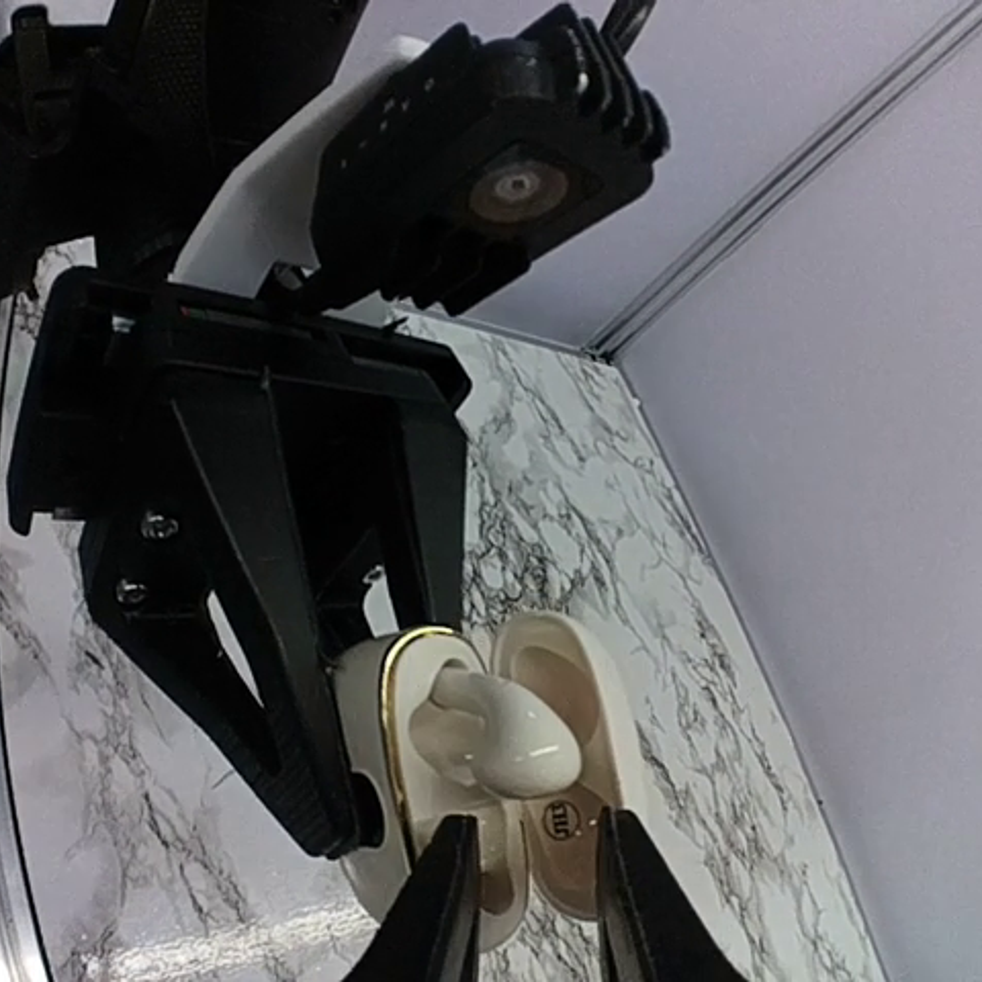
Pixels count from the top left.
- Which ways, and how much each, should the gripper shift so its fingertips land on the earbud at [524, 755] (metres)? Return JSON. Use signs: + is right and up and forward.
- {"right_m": -0.002, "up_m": 0.014, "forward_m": 0.005}
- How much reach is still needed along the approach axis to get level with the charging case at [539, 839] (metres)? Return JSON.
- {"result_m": 0.009}
